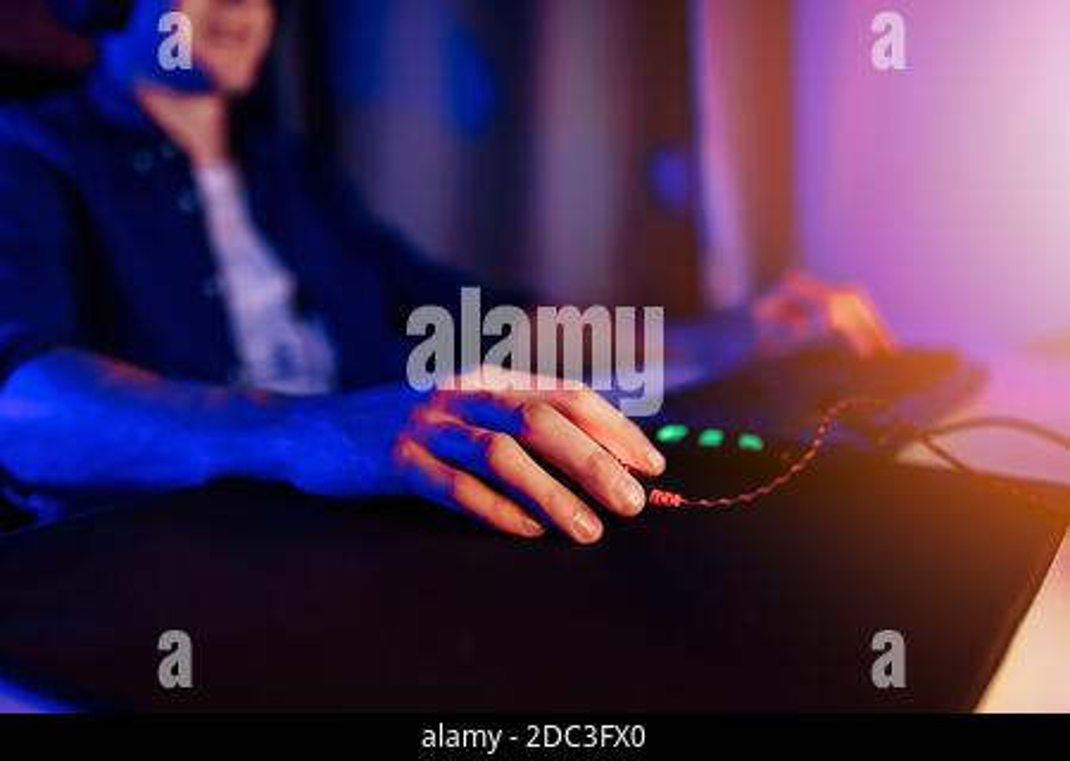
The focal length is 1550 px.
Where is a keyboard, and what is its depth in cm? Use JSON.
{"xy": [823, 388], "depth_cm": 138.4}
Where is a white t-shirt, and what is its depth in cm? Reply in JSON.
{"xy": [262, 296], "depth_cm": 190.1}
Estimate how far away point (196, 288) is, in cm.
180.0
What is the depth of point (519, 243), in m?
2.358
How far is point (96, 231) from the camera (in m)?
1.749
